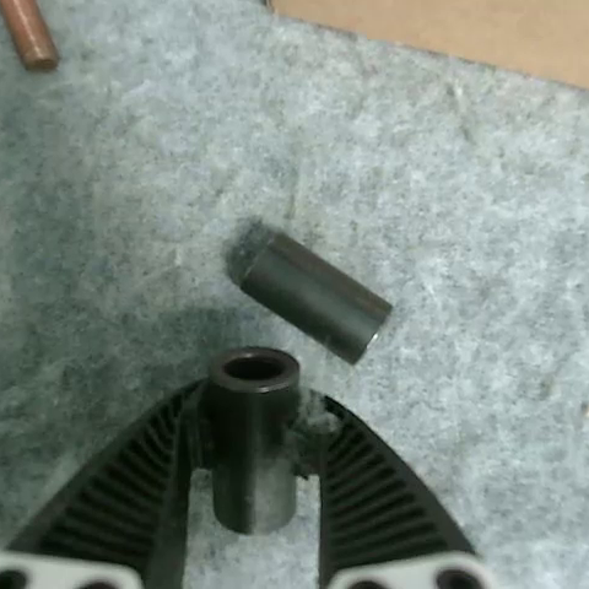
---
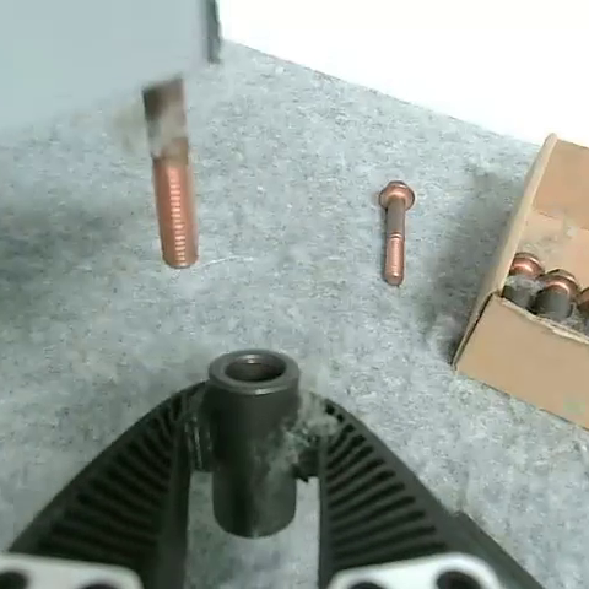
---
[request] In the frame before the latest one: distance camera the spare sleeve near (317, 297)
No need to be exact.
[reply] 5 in.
